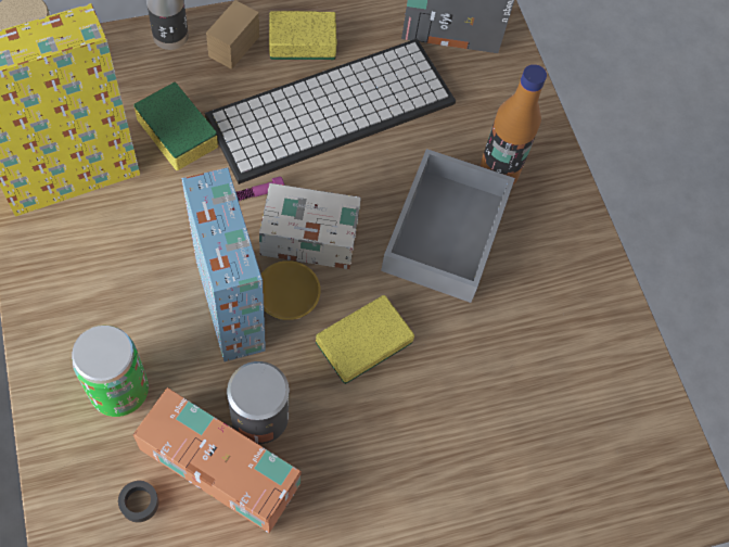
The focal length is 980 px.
How far away from the viewer does the spot at (459,196) sit? Answer: 4.7 ft.
How far away from the viewer does the sponge at pixel (303,35) sit? Answer: 4.9 ft.
How far away from the viewer does the can at pixel (258,402) sit? Answer: 3.8 ft.
How far away from the viewer does the block at pixel (233,34) sit? Answer: 4.8 ft.
How far away from the viewer does the spot at (119,306) sit? Answer: 4.3 ft.
How far away from the viewer does the spot at (117,395) sit? Answer: 3.9 ft.
How far from the camera would you say the spot at (359,310) is? Answer: 4.3 ft.
